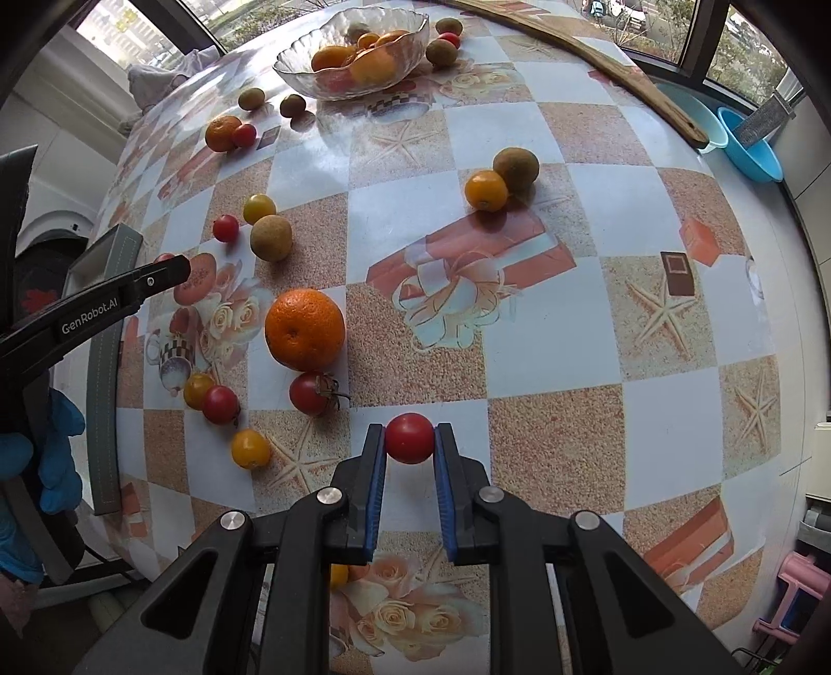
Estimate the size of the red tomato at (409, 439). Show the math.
Real size: about 1.9 cm
Opposite edges: (409, 413), (409, 463)
Apparent size = 463 - 413 = 50 px
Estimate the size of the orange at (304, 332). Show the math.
Real size: about 3.7 cm
Opposite edges: (304, 288), (304, 371)
Apparent size = 371 - 288 = 83 px
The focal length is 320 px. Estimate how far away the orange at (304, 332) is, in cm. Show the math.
Depth = focal length * real size / apparent size = 320 * 3.7 / 83 = 14.3 cm
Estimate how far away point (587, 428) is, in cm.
12.6
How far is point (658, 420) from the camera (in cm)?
11.6
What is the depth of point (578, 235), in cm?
13.9
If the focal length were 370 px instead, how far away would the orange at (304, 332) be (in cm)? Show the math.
Depth = focal length * real size / apparent size = 370 * 3.7 / 83 = 16.5 cm
